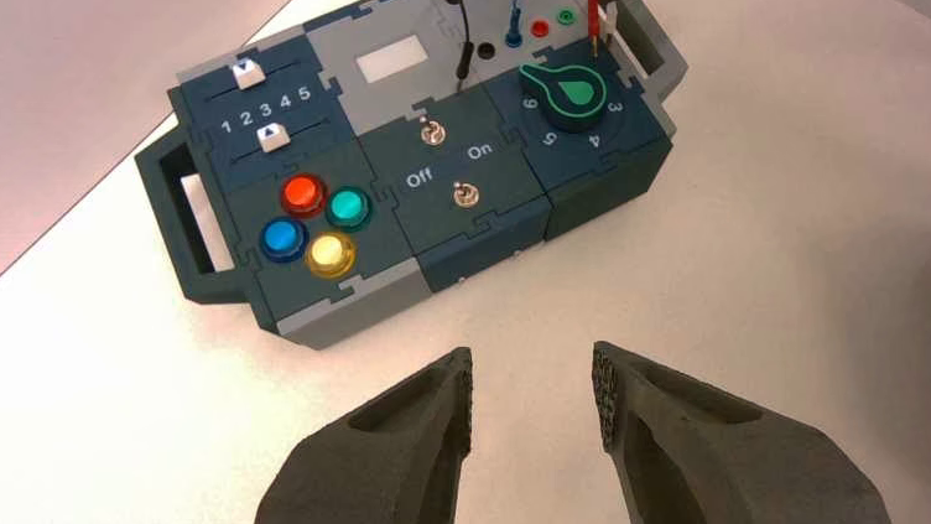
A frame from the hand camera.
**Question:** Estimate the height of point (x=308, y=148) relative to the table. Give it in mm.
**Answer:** 87

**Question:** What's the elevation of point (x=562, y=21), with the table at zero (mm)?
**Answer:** 88

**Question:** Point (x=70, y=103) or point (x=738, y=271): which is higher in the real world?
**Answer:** point (x=70, y=103)

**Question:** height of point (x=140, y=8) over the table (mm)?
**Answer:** 89

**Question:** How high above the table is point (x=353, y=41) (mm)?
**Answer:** 87

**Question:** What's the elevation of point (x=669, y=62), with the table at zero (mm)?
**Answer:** 88

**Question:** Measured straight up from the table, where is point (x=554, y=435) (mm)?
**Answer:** 0

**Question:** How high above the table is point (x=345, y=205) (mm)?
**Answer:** 96

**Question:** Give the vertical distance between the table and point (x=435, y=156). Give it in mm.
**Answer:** 87

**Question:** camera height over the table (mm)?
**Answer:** 432

